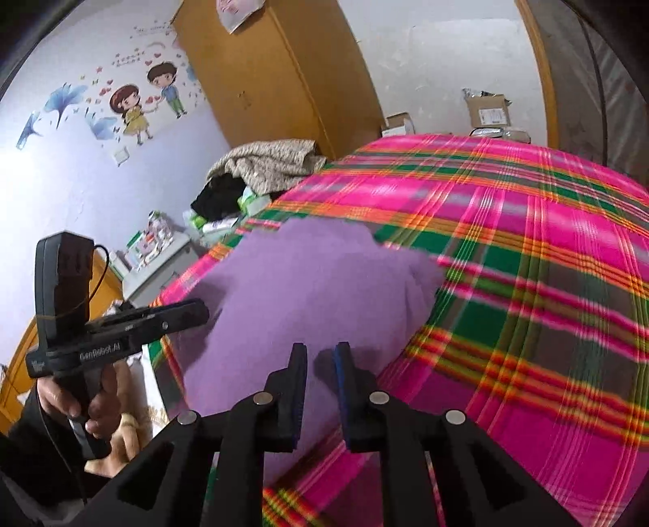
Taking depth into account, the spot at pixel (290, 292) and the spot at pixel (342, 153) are 1090 millimetres apart.
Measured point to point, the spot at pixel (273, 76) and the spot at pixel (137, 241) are 1072 millimetres apart.
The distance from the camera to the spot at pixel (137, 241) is 1057 millimetres.
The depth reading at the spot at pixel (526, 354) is 119 millimetres.
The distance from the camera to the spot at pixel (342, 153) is 1054 millimetres.
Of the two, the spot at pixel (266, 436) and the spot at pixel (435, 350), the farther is the spot at pixel (435, 350).
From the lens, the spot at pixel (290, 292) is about 172 millimetres away.
